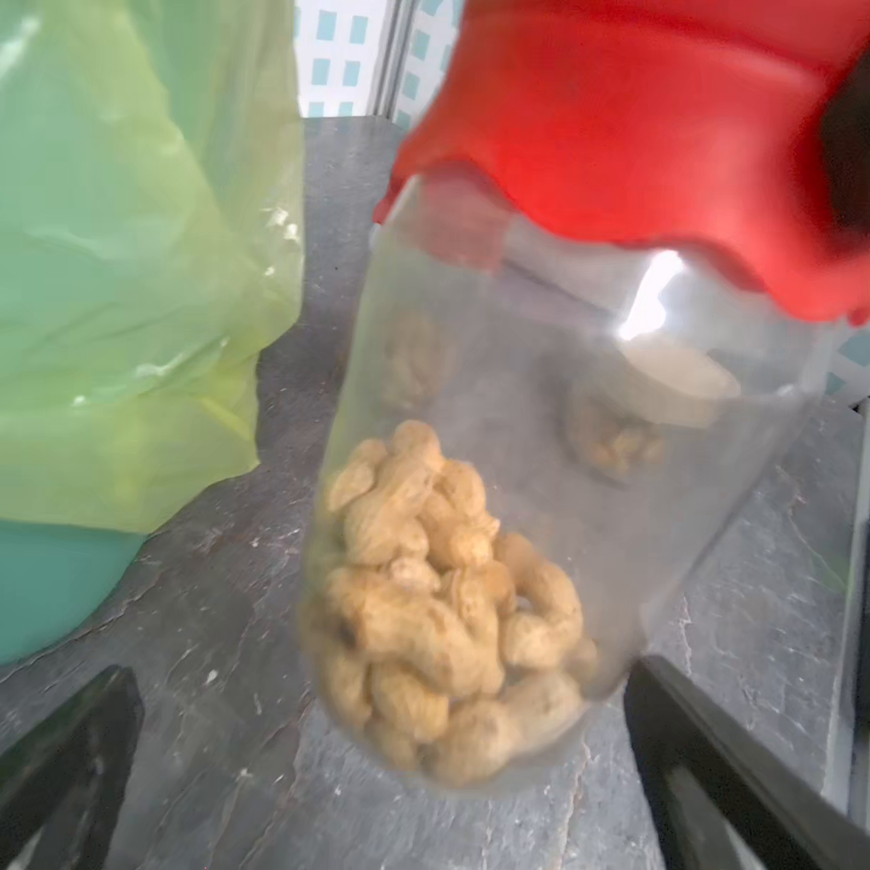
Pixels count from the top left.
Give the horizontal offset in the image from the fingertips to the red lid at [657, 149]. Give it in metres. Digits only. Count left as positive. -0.030
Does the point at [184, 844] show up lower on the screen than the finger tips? yes
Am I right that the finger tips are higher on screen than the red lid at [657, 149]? no
